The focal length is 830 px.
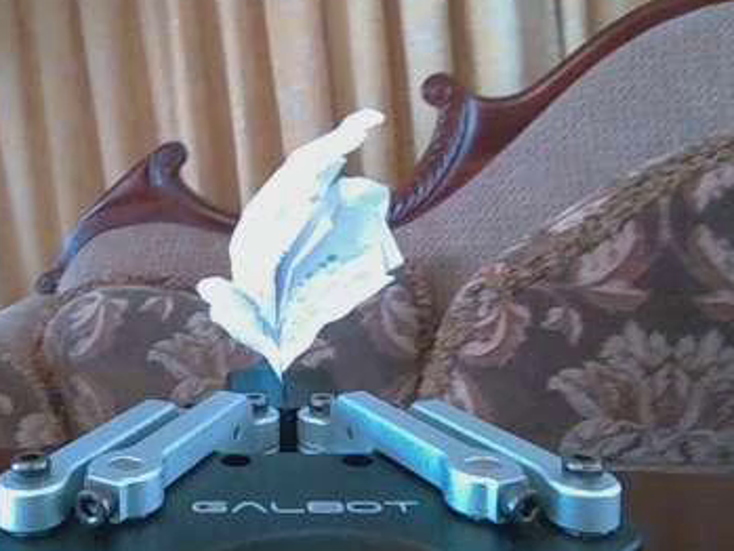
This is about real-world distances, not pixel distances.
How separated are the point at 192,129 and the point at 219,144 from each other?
0.282 feet

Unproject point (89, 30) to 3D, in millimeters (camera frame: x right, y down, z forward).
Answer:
(-764, -677, 2137)

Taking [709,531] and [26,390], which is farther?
[26,390]

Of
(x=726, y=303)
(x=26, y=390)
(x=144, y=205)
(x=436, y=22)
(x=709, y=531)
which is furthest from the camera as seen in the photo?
(x=436, y=22)

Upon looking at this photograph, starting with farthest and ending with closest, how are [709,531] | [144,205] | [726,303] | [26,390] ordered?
1. [144,205]
2. [26,390]
3. [726,303]
4. [709,531]

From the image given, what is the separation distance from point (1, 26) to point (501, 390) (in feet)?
5.777

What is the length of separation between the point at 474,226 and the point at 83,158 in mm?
1275

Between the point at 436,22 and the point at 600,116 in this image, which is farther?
the point at 436,22

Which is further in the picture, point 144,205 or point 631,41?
point 144,205

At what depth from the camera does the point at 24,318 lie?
1.601 m

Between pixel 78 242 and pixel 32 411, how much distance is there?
428 millimetres

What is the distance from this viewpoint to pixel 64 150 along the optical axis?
2.273 metres

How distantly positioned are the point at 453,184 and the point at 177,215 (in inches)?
21.82

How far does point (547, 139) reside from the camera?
1500 millimetres

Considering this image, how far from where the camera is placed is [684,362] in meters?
1.240

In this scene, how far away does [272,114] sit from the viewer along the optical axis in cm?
215.2

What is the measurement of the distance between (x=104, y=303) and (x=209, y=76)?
2.985ft

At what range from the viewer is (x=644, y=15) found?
4.787 feet

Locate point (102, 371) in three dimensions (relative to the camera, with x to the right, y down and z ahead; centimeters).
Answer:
(-46.6, 16.9, 141.5)

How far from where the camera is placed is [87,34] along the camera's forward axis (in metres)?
2.143

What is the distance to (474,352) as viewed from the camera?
1.313m

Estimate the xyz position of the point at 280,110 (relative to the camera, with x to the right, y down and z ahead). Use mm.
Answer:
(-229, -437, 2136)

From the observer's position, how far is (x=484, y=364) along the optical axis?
1302mm
